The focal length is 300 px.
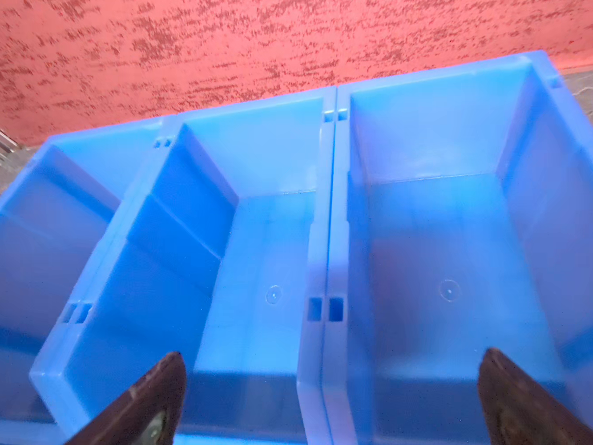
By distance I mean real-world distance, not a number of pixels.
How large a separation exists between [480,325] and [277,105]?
22.6cm

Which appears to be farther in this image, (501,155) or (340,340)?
(501,155)

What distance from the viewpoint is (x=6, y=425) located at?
9.45 inches

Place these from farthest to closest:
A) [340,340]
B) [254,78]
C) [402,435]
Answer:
[254,78]
[402,435]
[340,340]

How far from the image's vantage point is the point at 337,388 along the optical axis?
0.13 metres

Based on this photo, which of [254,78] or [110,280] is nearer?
[110,280]

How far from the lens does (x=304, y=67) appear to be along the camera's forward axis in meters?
0.40

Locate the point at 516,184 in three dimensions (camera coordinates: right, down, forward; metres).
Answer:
(0.184, -0.030, 0.230)

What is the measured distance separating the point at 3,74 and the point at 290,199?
1.684 feet

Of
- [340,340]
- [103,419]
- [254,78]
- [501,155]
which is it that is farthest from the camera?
[254,78]

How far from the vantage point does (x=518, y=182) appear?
227 mm

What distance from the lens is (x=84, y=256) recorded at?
0.35m

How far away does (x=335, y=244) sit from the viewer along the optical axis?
16.5 centimetres

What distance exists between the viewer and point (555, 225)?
183mm

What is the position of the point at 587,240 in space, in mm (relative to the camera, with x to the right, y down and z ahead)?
(163, 10, 152)

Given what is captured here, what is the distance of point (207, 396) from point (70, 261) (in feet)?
0.66

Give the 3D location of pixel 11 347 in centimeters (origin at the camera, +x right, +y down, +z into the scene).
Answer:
(-24.1, 9.9, 29.3)

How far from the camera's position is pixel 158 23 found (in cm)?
38.4

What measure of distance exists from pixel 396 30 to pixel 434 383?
0.35 m

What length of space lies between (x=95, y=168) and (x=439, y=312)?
368 mm

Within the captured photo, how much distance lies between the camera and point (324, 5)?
327 millimetres

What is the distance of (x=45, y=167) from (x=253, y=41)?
0.26 m

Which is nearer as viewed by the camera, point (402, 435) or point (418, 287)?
point (402, 435)
